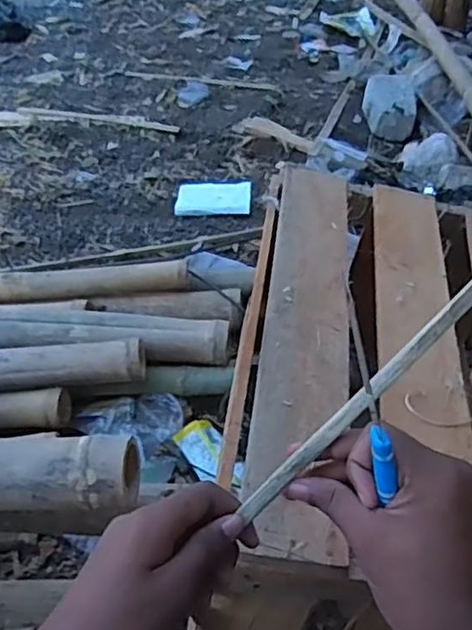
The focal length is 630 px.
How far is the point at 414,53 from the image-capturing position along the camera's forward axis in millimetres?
2028

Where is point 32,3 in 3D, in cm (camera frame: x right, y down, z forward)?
(-77.0, -118.7, 259.9)

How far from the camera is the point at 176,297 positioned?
47.45 inches

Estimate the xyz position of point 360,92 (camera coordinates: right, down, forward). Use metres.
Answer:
(0.376, -0.664, 1.917)

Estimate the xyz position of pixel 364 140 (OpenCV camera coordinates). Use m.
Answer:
(0.357, -0.478, 1.754)

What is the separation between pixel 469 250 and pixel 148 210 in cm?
91.8

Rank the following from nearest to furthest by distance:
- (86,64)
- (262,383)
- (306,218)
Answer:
(262,383) → (306,218) → (86,64)

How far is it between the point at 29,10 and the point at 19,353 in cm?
199.5

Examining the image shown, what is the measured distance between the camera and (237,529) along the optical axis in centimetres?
34.8

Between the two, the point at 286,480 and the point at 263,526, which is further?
the point at 263,526

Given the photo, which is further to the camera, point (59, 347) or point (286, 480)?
point (59, 347)

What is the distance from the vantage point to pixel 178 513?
330 millimetres

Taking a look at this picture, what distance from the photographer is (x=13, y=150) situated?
177.7 centimetres

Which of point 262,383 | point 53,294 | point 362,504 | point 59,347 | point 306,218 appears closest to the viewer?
point 362,504

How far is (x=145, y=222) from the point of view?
1507 mm

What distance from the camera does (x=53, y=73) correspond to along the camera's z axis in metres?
2.168

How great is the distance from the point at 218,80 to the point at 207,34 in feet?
1.357

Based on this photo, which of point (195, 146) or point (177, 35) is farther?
point (177, 35)

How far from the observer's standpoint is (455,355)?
24.87 inches

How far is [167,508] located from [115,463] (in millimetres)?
336

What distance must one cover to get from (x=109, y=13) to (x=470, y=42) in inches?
52.95

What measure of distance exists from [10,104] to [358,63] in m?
1.085

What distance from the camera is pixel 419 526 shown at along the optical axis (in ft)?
0.959
